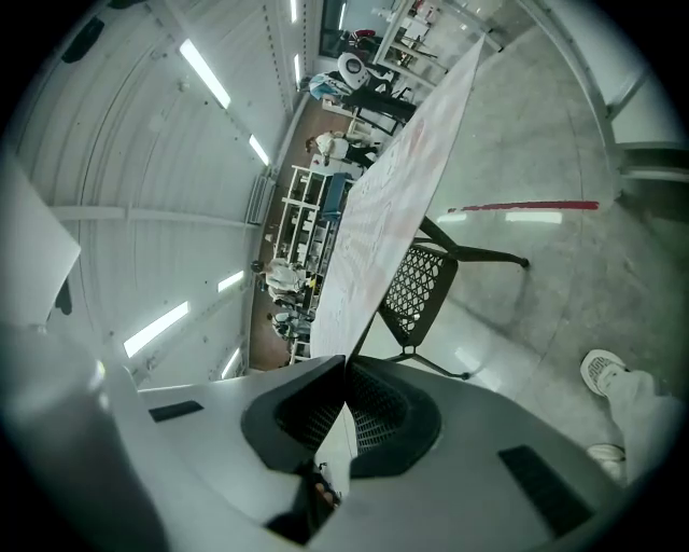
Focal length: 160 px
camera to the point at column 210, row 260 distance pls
3.03 m
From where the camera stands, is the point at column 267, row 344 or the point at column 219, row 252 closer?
the point at column 219, row 252
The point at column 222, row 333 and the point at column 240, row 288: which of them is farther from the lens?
the point at column 240, row 288
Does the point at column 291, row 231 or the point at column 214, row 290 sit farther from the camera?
the point at column 291, row 231
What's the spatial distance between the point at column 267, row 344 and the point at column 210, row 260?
3.52 m
